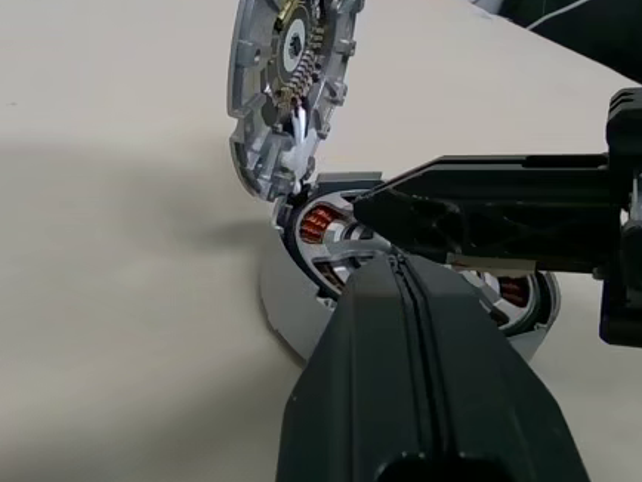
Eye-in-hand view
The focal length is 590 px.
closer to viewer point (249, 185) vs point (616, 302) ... Point (616, 302).
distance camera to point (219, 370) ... 16.0 cm.
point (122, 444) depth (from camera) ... 13.4 cm.
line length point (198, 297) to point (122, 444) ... 5.6 cm.
